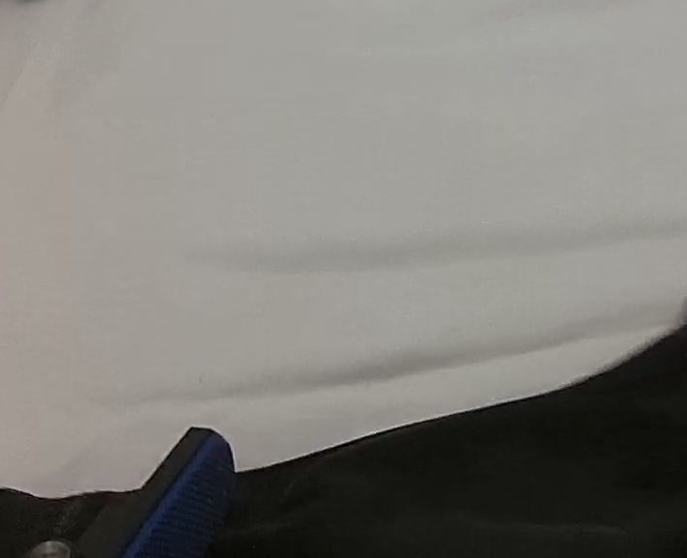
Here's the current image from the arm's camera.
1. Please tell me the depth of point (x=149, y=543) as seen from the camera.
Depth: 88 millimetres.
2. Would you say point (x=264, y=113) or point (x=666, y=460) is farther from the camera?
Point (x=264, y=113) is further.
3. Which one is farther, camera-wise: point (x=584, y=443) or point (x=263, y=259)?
It's point (x=263, y=259).
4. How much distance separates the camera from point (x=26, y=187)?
Estimated at 367 millimetres.
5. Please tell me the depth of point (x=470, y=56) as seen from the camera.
Looks like 330 millimetres.
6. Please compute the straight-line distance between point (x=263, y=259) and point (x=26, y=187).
Just about 216 millimetres.
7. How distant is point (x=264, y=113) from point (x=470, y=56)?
About 127 millimetres, straight-line.
